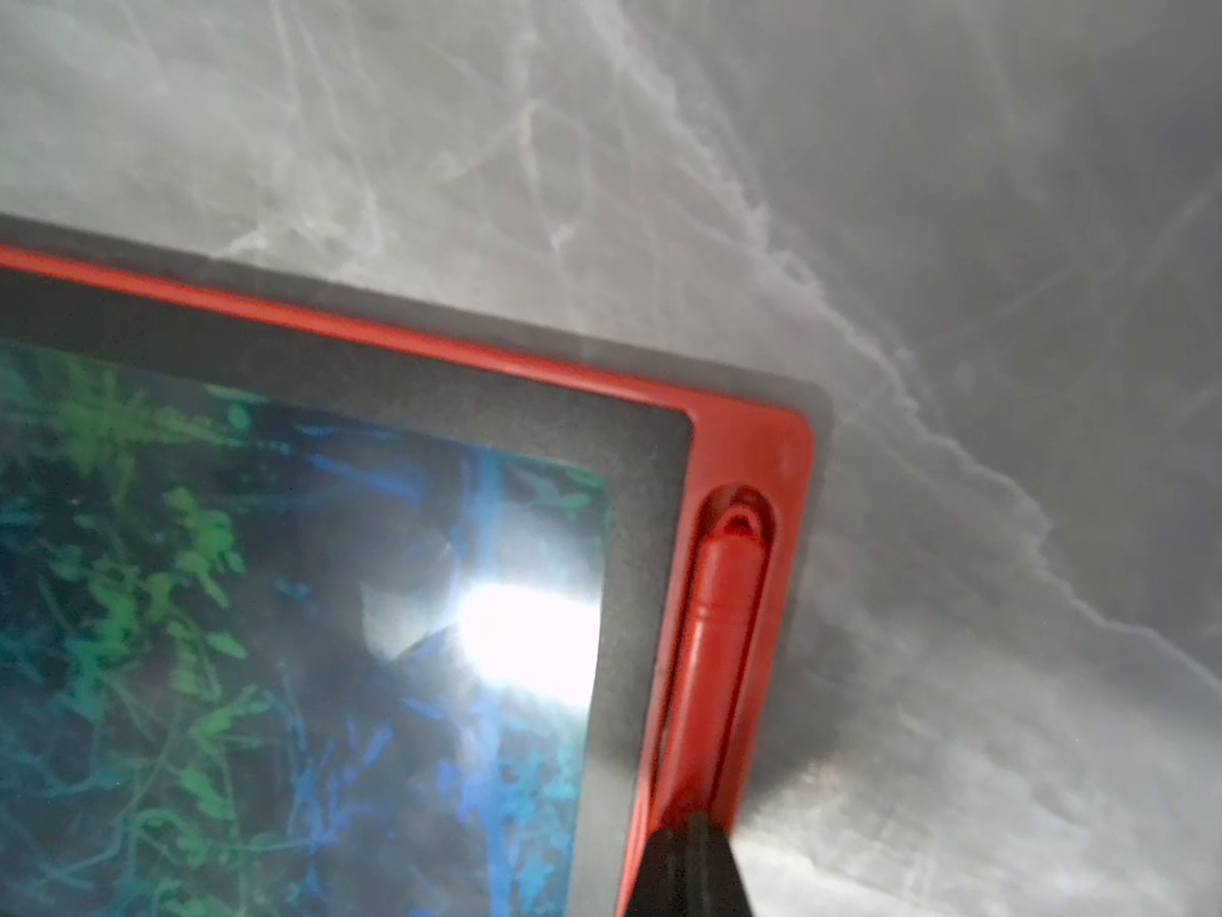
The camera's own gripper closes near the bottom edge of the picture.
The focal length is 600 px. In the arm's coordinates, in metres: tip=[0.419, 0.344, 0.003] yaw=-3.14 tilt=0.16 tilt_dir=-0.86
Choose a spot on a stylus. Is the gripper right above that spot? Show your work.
Stylus: at (729, 559)
Going straight down, the gripper lands at: (658, 853)
Gap right in the image ≈ 0.009 m
Gap up in the image ≈ 0.051 m
Image right, in the arm's axes = (cos(yaw), sin(yaw)) = (cos(-3.14), sin(-3.14)) = (-1.000, -0.002)
Image up, in the arm's axes = (-sin(yaw), cos(yaw)) = (0.002, -1.000)
Move = gap right × image right + gap up × image up = 0.009 × (-1.000, -0.002) + 0.051 × (0.002, -1.000) = (-0.009, -0.051) m
Goal = tip + move = (0.419, 0.344) + (-0.009, -0.051) = (0.410, 0.293) m
Distance to move = √((-0.009)² + (-0.051)²) = 0.052 m
Lined up (within 0.02 m)? 0.052 ≥ 0.02, so no
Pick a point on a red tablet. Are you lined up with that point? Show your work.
Red tablet: at (284, 618)
Going straight down, the gripper lands at: (658, 853)
Gap right in the image ≈ -0.059 m
Gap up in the image ≈ 0.036 m
Image right, in the arm's axes = (cos(yaw), sin(yaw)) = (cos(-3.14), sin(-3.14)) = (-1.000, -0.002)
Image up, in the arm's axes = (-sin(yaw), cos(yaw)) = (0.002, -1.000)
Move = gap right × image right + gap up × image up = -0.059 × (-1.000, -0.002) + 0.036 × (0.002, -1.000) = (0.059, -0.036) m
Goal = tip + move = (0.419, 0.344) + (0.059, -0.036) = (0.478, 0.308) m
Distance to move = √(0.059² + (-0.036)²) = 0.069 m
Lined up (within 0.02 m)? 0.069 ≥ 0.02, so no
